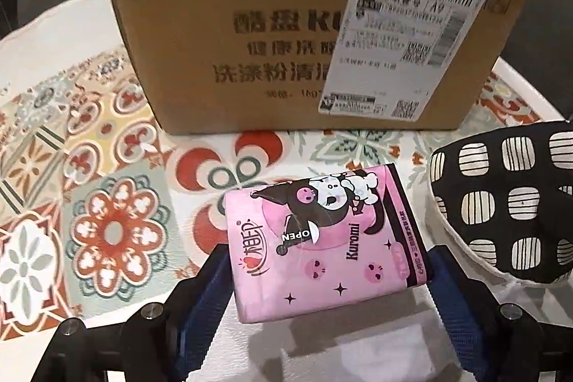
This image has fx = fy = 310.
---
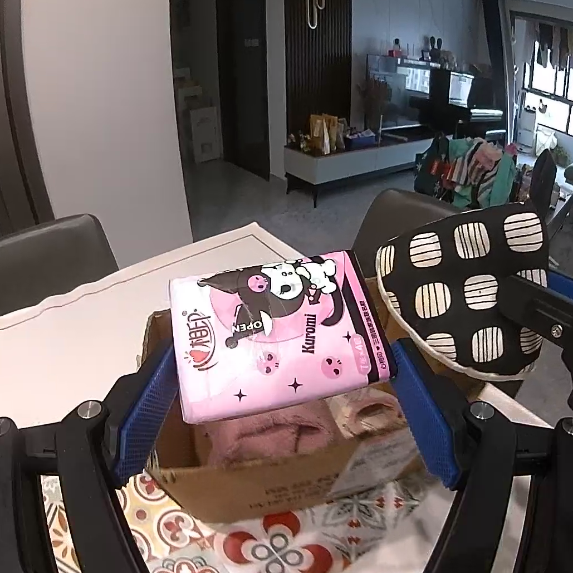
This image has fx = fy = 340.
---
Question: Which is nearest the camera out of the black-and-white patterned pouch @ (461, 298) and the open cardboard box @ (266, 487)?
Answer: Looks like the black-and-white patterned pouch.

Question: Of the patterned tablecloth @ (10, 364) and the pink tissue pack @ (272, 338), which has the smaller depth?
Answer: The pink tissue pack.

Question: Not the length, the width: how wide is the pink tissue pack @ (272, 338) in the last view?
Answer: 0.068 m or so.

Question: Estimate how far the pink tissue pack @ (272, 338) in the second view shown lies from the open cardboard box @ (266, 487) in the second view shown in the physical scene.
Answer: Roughly 0.154 m in a straight line.

